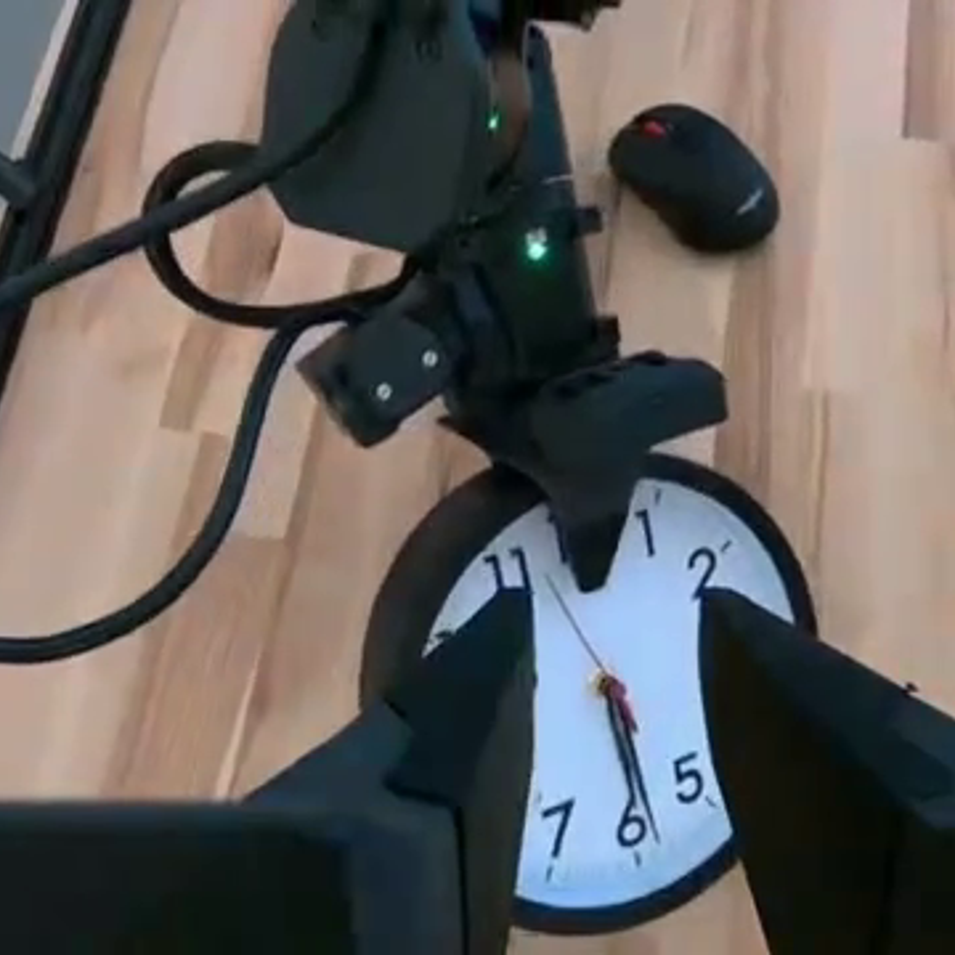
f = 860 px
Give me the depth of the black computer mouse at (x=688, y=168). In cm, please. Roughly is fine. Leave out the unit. 48
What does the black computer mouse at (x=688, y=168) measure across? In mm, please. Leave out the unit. 62
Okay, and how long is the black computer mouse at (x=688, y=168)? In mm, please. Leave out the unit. 101
